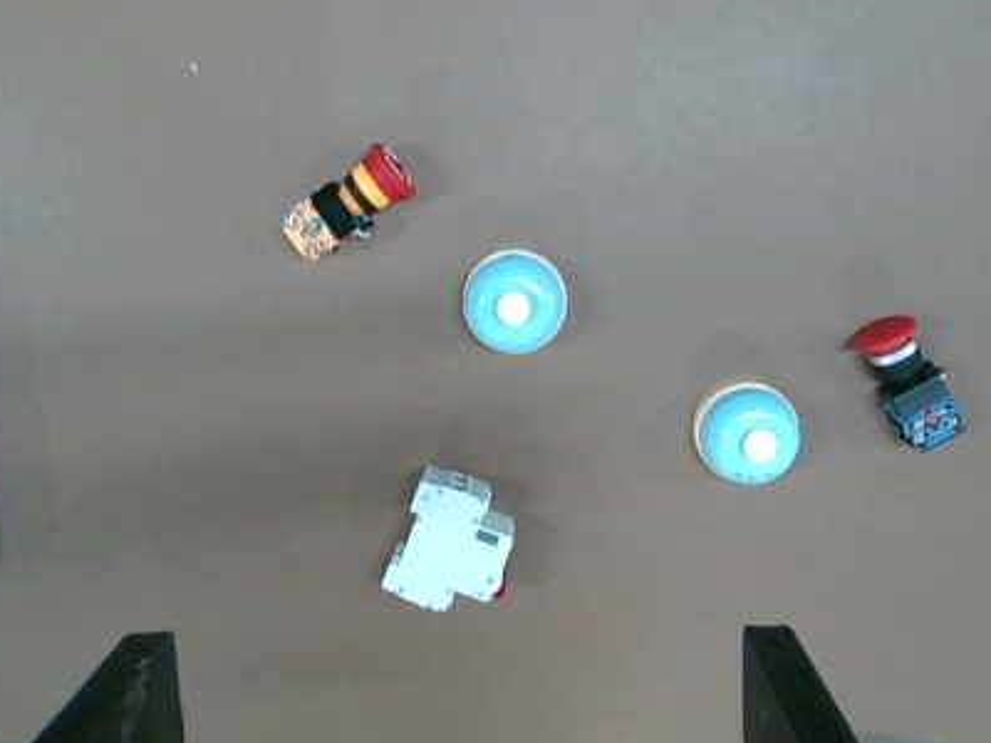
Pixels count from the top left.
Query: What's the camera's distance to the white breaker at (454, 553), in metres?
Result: 0.583 metres or so.
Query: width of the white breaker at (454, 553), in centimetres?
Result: About 5.9 centimetres.
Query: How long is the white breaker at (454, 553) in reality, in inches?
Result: That's around 3.3 inches.
